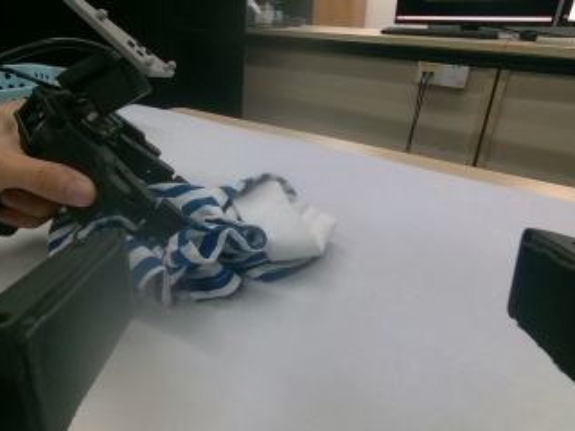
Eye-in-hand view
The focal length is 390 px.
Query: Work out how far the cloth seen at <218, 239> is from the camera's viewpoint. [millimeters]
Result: 236 millimetres.
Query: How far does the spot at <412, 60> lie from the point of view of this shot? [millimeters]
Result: 1366 millimetres.
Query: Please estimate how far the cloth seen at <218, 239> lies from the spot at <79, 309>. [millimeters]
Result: 167 millimetres.
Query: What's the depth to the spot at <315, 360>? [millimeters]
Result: 202 millimetres.
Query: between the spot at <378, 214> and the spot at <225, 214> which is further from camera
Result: The spot at <378, 214>.
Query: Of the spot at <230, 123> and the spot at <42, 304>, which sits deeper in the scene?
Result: The spot at <230, 123>.
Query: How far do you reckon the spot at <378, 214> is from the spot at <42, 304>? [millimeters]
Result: 306 millimetres.
